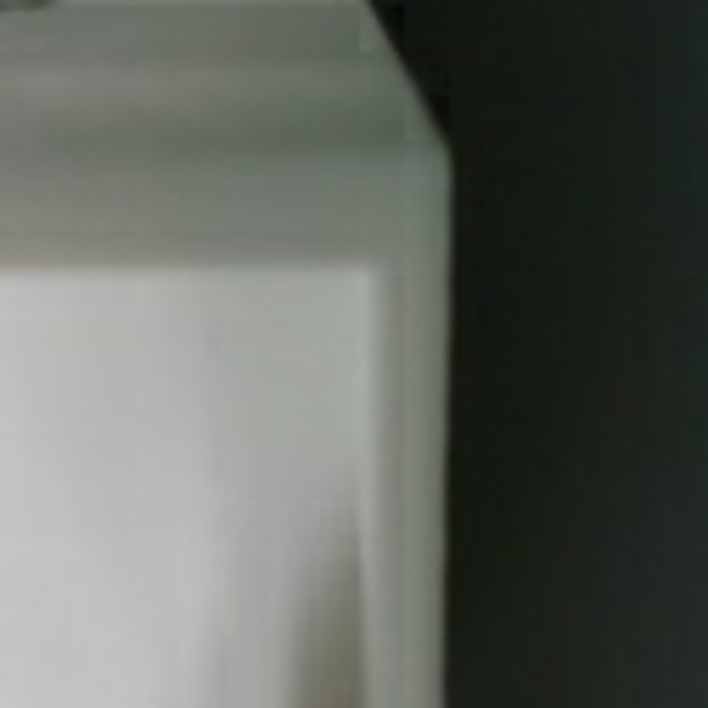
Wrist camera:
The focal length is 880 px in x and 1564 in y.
Q: What is the depth value of the surface at [463, 278] in cm?
A: 17.6
Q: depth of the surface at [457, 53]
[cm]
A: 16.9
Q: Report the depth value at the surface at [581, 441]. [cm]
A: 18.3
Q: Need depth of the surface at [615, 199] from the camera. [cm]
A: 17.6
Q: Estimate the distance that separates the surface at [564, 682] and the surface at [457, 53]. [cm]
A: 8.0
